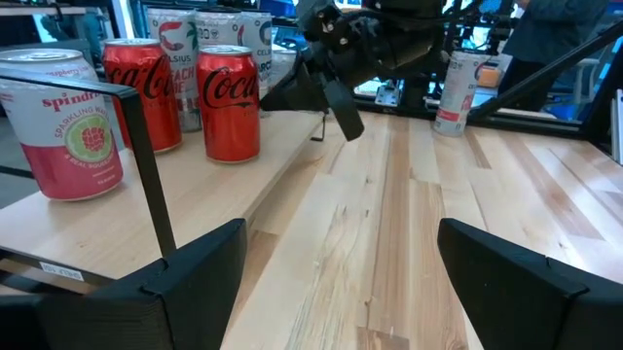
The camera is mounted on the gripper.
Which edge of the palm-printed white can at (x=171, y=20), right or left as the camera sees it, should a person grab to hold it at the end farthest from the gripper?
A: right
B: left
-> B
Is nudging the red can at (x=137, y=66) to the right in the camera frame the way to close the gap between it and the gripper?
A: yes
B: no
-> A
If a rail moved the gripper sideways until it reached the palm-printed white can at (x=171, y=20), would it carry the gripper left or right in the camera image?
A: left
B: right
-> A
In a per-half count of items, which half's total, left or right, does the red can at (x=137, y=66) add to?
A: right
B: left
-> B
